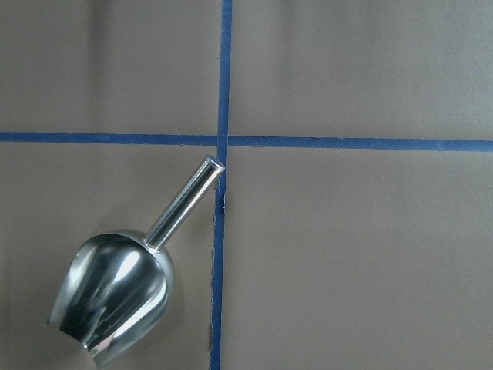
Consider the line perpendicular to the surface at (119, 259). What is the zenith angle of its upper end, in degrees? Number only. 13
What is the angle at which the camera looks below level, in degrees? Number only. 84
